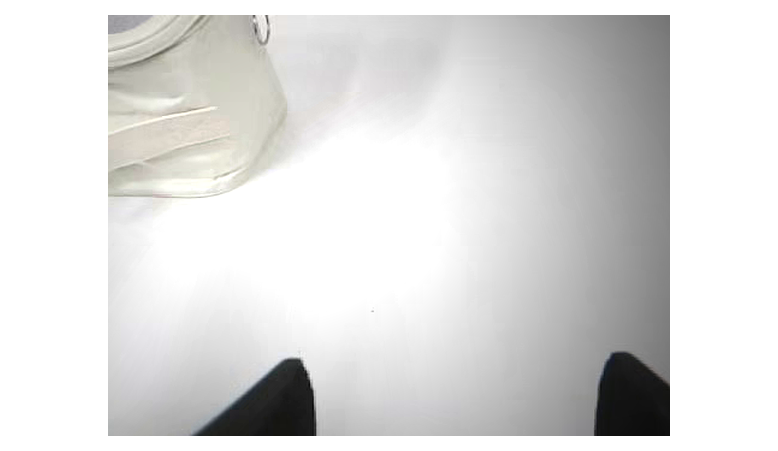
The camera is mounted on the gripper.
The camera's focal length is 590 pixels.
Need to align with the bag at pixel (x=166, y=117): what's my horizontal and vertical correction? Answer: left: 18.7 centimeters; up: 0.9 centimeters
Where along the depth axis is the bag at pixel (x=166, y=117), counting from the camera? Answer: 39.5 centimeters
